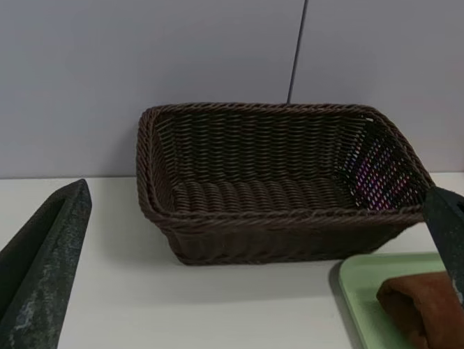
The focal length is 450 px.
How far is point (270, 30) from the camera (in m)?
0.485
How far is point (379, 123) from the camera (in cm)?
53.3
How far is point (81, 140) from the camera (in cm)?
55.0
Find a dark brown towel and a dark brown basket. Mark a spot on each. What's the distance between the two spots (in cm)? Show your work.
Dark brown towel: at (418, 297), depth ~ 39.3 cm
Dark brown basket: at (279, 182), depth ~ 58.2 cm
Difference in the image plane ~ 15.0 cm
Depth difference = 58.2 - 39.3 = 18.9 cm
Total distance = sqrt(difference in the image plane**2 + depth difference**2) = sqrt(15.0**2 + 18.9**2) = 24.1 cm
